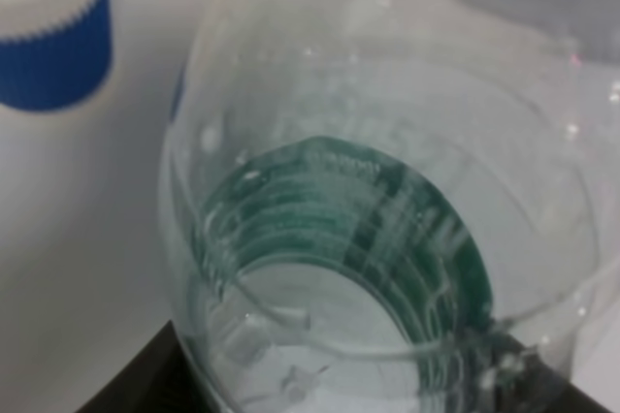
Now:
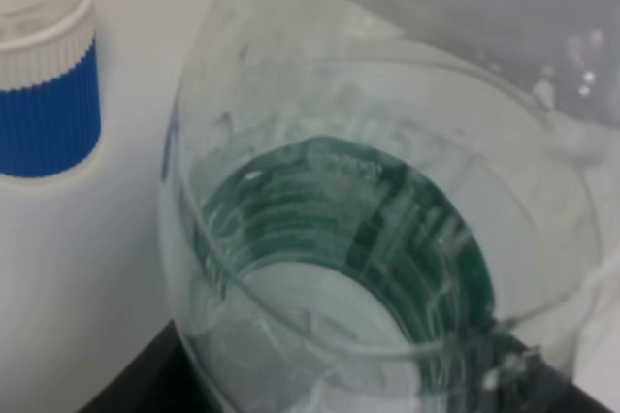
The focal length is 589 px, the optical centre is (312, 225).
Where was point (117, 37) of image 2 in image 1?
out of view
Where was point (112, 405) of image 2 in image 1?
on the gripper
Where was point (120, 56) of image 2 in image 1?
out of view
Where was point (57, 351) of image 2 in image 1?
[114, 300]
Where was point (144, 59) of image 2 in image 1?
out of view
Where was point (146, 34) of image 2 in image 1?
out of view
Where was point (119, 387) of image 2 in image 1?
on the gripper
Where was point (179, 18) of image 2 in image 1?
out of view
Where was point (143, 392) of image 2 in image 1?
on the gripper
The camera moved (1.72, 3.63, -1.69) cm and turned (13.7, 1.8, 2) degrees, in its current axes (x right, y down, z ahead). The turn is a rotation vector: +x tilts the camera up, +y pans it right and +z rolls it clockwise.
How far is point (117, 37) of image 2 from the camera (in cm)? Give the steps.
Same point in image 1: out of view, so can't triangulate
Depth by eye ≈ 35.1 cm
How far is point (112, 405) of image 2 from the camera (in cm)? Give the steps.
Same point in image 1: it moves with the camera, so can't triangulate
Depth by eye ≈ 10.2 cm
